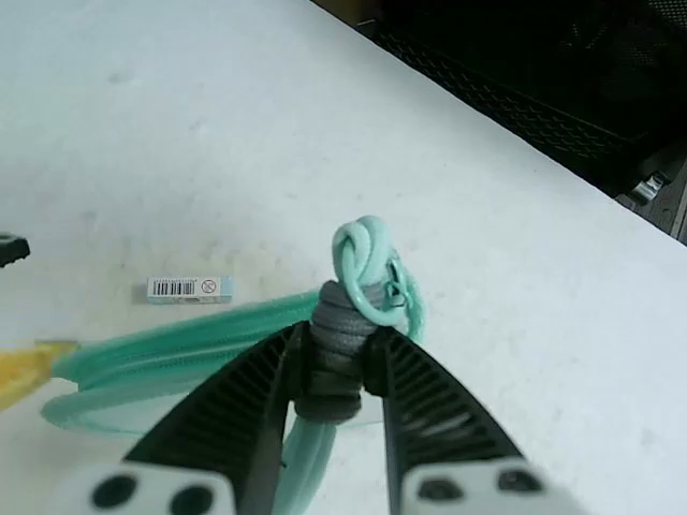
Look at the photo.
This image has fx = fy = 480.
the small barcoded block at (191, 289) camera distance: 345 mm.
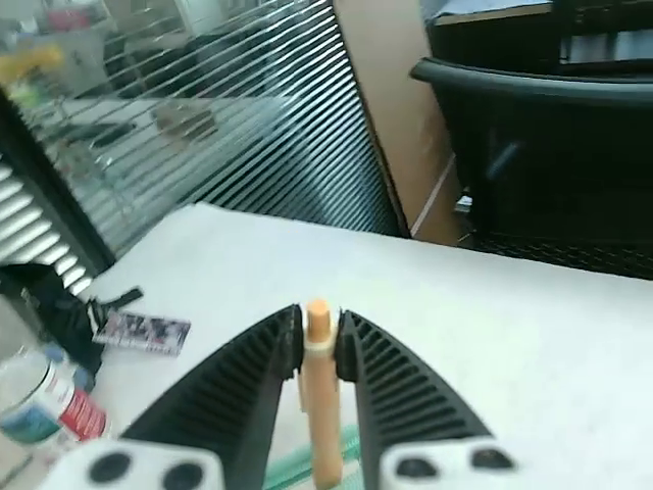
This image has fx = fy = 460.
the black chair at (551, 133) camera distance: 502 mm.
